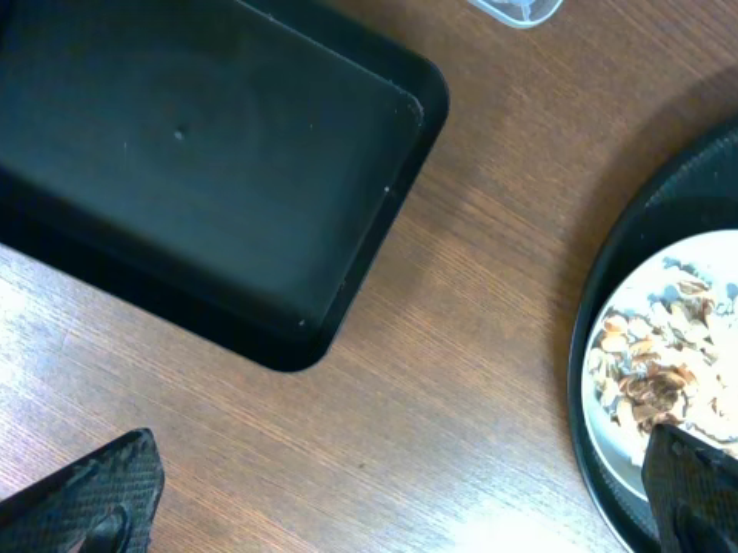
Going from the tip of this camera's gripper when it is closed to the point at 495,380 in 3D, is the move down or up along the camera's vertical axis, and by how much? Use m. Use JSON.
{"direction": "down", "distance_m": 0.035}

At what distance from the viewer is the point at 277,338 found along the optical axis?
1.052 feet

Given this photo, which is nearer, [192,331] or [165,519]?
[192,331]

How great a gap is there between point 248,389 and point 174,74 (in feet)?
0.649

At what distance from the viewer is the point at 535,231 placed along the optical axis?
314mm

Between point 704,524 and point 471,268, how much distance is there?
0.806ft

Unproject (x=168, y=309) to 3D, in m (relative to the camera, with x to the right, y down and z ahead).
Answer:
(-0.120, 0.020, 0.310)

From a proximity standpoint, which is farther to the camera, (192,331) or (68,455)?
(68,455)

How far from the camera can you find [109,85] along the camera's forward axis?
30.7cm

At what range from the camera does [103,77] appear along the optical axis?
0.307 metres

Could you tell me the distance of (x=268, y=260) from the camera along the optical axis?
1.039 ft

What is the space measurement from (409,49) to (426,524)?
305 mm

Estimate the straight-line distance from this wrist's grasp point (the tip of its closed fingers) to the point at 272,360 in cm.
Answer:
22.3

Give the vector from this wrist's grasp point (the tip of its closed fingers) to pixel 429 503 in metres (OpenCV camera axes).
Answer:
(0.035, 0.119, 0.239)

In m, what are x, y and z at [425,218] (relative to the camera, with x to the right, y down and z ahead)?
(0.036, -0.036, 0.314)

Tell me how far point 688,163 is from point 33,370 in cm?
43.4

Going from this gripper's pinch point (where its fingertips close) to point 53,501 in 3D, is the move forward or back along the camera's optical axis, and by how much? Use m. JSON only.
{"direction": "back", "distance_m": 0.024}

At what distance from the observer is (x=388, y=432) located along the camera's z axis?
32.9 cm

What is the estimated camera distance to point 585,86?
0.304 metres

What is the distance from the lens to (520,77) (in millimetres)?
304

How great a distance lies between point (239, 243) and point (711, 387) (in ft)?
1.041

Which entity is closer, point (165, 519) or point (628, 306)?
point (628, 306)

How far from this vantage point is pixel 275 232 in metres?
0.315

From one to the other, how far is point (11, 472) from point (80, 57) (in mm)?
262

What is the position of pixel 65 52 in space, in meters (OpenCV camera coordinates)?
(-0.178, -0.132, 0.306)
